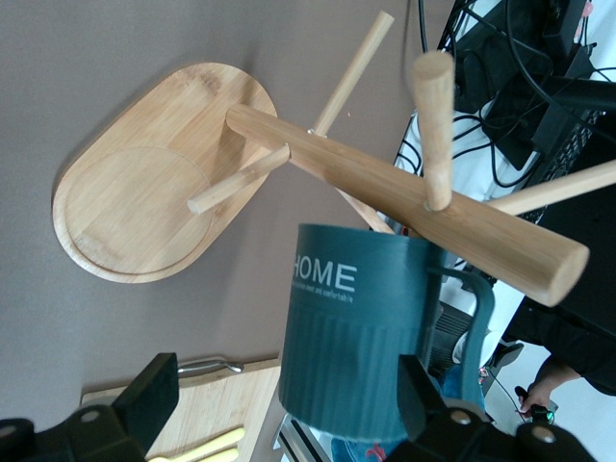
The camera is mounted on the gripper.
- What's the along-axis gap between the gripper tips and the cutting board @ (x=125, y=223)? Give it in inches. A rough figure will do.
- It's 6 in.
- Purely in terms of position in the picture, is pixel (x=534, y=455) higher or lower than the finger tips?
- Pixel (x=534, y=455) is lower in the picture.
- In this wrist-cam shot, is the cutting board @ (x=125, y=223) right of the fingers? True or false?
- false
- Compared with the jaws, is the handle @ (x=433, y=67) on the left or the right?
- Right, as far as I can tell.
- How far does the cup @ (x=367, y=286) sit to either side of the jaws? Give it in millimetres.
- It comes to 35 mm right.
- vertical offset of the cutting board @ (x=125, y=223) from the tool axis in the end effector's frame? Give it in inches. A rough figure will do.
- Move the gripper 2 in up.
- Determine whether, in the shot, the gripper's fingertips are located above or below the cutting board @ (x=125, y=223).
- In the shot, the gripper's fingertips are below the cutting board @ (x=125, y=223).
